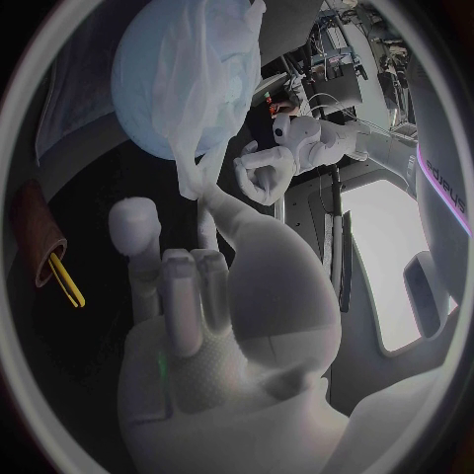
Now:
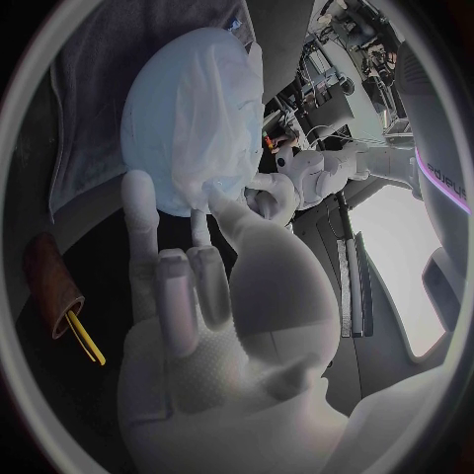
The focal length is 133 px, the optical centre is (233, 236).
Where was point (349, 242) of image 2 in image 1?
[336, 218]
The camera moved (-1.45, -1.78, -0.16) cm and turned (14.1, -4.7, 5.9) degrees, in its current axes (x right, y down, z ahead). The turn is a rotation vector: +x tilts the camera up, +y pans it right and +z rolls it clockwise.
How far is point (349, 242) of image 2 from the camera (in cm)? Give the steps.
Match in image 1: (336, 218)
Lens distortion: too large to triangulate
Depth ≈ 49.1 cm
